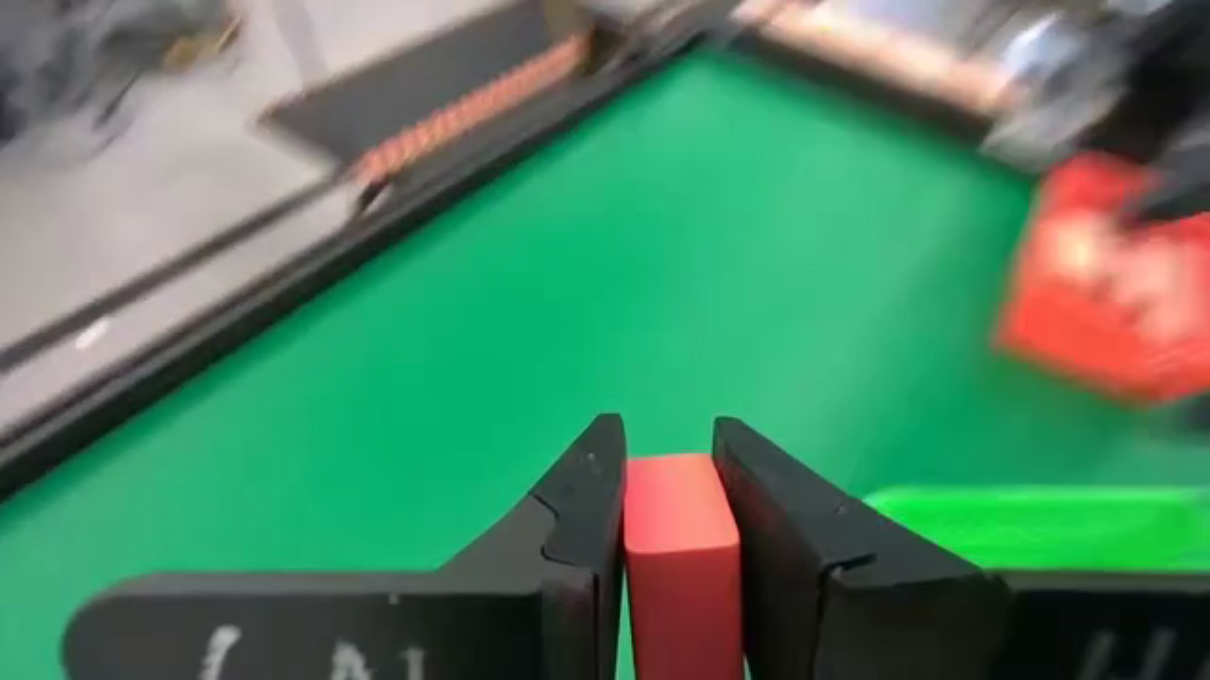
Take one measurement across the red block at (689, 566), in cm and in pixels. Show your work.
Physical span ≈ 1.4 cm
Edge pixels: (629, 568), (740, 566)
Span in the image = √((740 - 629)² + (568 - 566)²) = 111 px
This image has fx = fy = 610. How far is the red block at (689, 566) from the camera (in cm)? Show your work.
Depth = focal length × physical span / span in the image = 610 × 1.4 / 111 = 7.7 cm
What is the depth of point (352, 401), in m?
0.313
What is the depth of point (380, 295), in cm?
36.0
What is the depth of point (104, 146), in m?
1.718
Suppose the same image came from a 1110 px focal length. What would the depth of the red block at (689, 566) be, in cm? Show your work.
Depth = focal length × physical span / span in the image = 1110 × 1.4 / 111 = 14.0 cm
